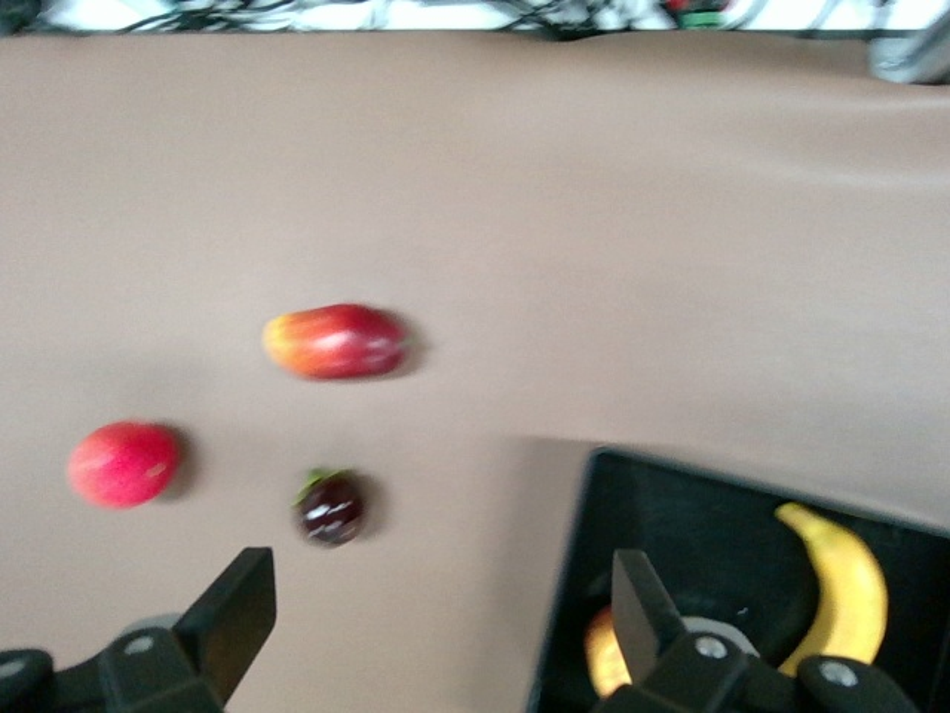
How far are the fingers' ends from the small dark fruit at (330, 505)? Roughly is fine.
13 in
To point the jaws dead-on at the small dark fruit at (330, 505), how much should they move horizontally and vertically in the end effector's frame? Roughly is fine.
left: 4 in / down: 3 in
